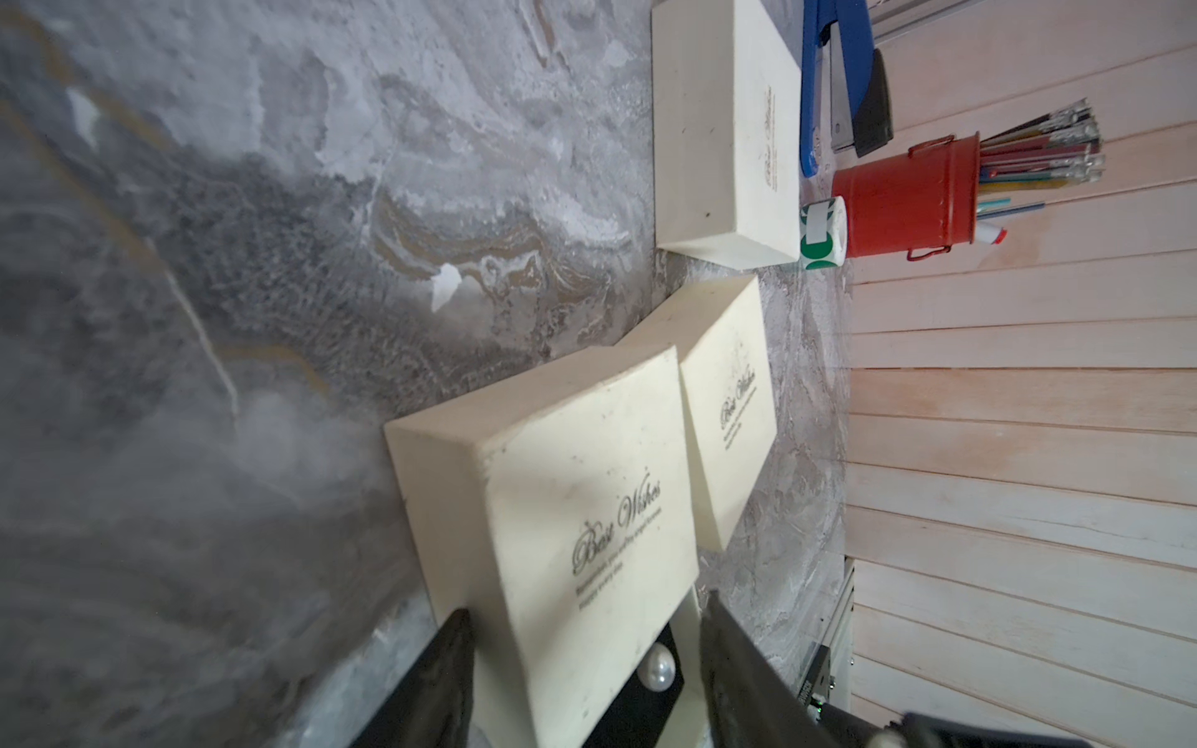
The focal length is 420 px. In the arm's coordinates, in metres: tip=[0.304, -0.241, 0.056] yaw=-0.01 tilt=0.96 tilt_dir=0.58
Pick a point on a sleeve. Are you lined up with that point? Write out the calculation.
Sleeve: pixel (563, 518)
Spot straight below the gripper: (578, 615)
Error right in the image ~ -0.006 m
Error up in the image ~ 0.022 m
Image right, in the arm's axes = (cos(yaw), sin(yaw)) = (cos(-0.01), sin(-0.01)) = (1.000, -0.010)
Image up, in the arm's axes = (-sin(yaw), cos(yaw)) = (0.010, 1.000)
Move = error right * image right + error up * image up = -0.006 * (1.000, -0.010) + 0.022 * (0.010, 1.000) = (-0.006, 0.022) m
New position = tip + move = (0.304, -0.241) + (-0.006, 0.022) = (0.298, -0.219) m
Distance to move = sqrt((-0.006)**2 + 0.022**2) = 0.023 m
Lined up (within 0.02 m)? 0.023 >= 0.02, so no
